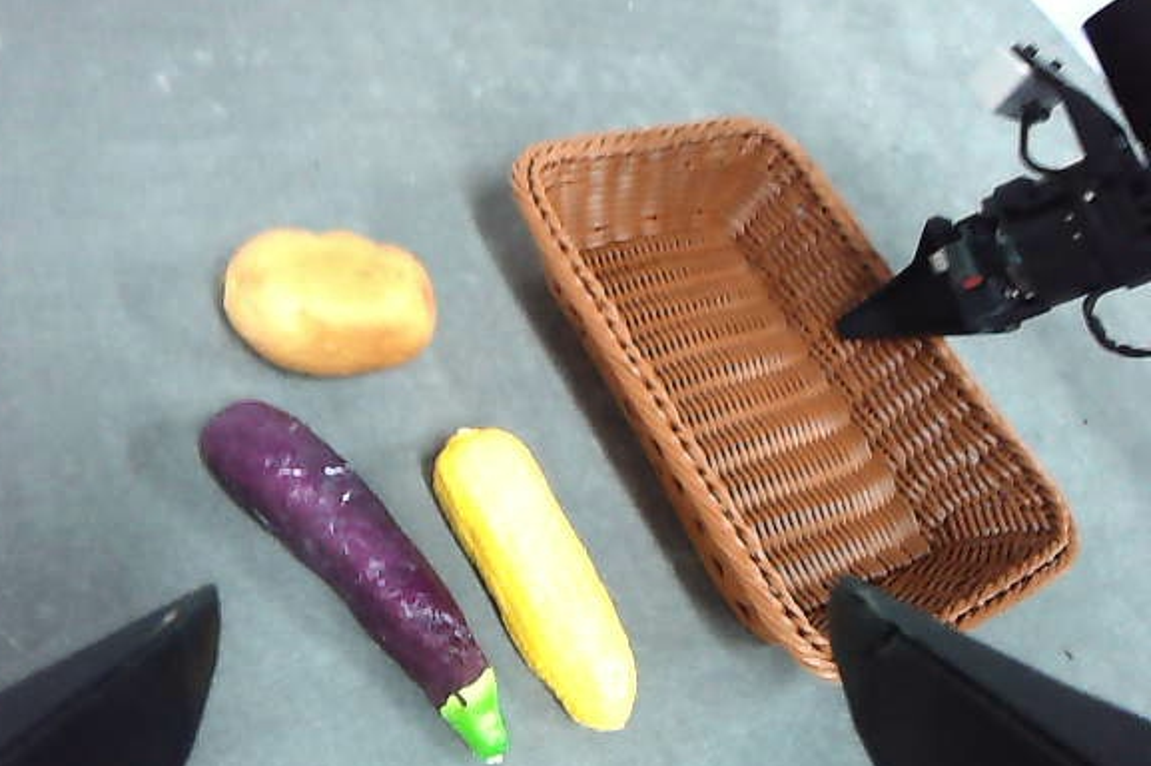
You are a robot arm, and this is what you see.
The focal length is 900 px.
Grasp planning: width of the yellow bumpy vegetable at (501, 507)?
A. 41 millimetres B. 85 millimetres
A. 41 millimetres
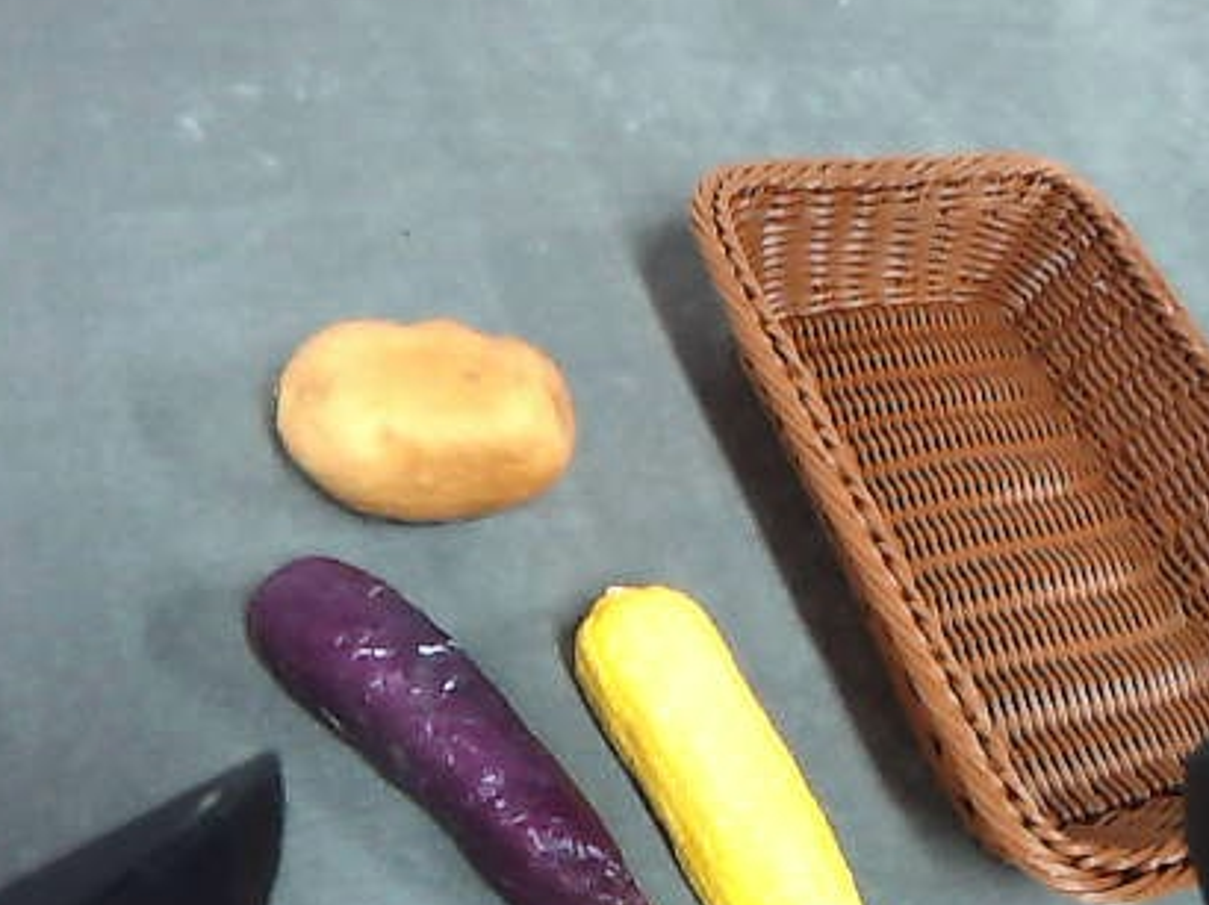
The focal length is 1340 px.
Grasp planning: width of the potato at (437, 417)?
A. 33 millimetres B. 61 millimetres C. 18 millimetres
B. 61 millimetres
